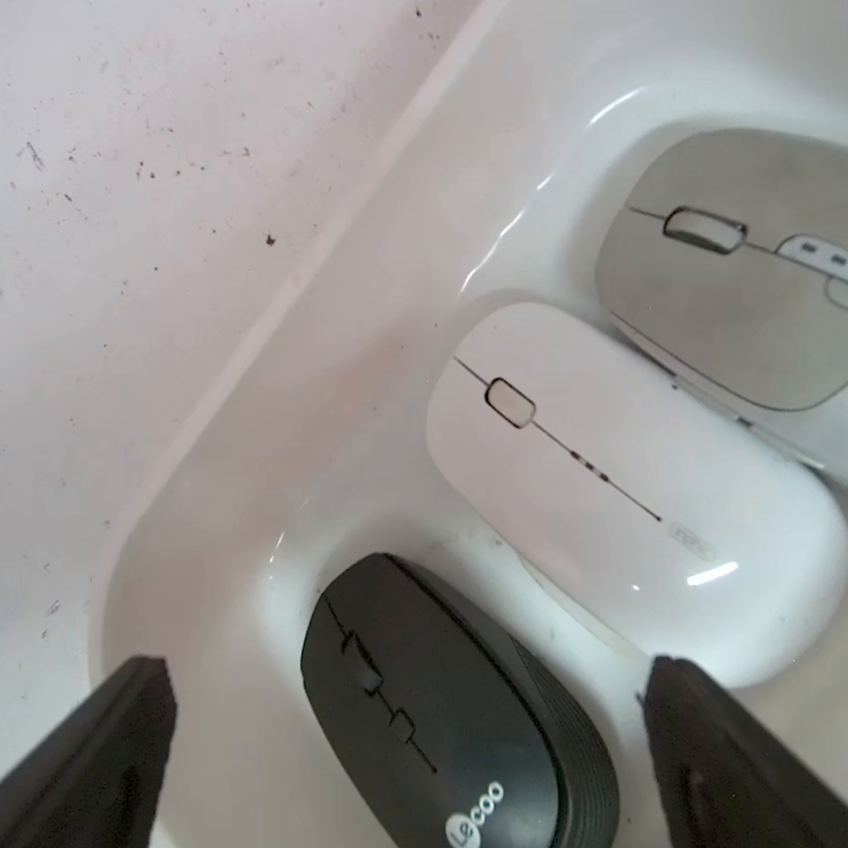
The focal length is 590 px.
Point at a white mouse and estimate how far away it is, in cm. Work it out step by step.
Location: (681, 530)
Edge pixels: (565, 595), (699, 403)
Span in the image = √((699 − 565)² + (595 − 403)²) = 234 px
Actual span ≈ 5.4 cm
Depth = focal length × actual span ÷ span in the image = 590 × 5.4 ÷ 234 = 13.6 cm
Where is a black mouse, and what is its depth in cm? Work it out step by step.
Location: (468, 748)
Edge pixels: (370, 806), (542, 663)
Span in the image = √((542 − 370)² + (806 − 663)²) = 224 px
Actual span ≈ 6.0 cm
Depth = focal length × actual span ÷ span in the image = 590 × 6.0 ÷ 224 = 15.8 cm
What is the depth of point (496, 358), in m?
0.165
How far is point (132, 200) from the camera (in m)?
0.245
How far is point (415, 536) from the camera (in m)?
0.192
